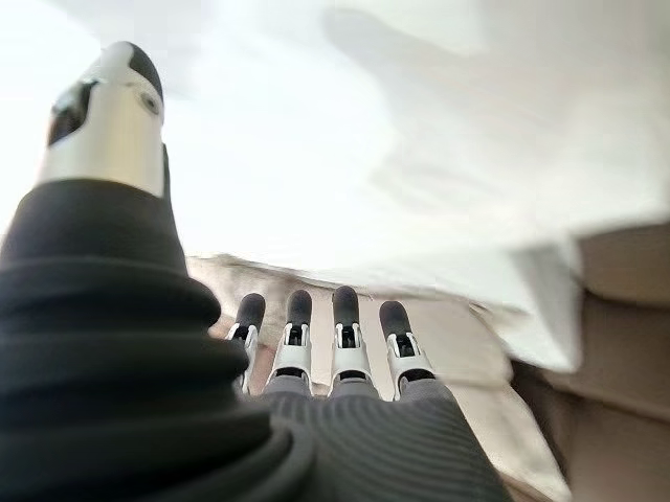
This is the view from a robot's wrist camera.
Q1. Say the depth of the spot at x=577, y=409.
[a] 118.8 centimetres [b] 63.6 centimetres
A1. [b]

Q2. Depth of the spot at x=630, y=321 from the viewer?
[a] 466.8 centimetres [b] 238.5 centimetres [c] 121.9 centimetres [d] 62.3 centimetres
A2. [d]

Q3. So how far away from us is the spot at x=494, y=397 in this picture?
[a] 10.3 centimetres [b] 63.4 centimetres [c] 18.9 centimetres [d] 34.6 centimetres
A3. [b]

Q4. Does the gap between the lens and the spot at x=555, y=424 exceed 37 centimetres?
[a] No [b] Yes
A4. [b]

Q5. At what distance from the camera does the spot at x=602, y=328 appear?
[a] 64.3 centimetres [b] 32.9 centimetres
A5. [a]

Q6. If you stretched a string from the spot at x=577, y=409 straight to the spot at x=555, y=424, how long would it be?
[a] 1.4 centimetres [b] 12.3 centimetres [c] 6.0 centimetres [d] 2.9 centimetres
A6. [c]

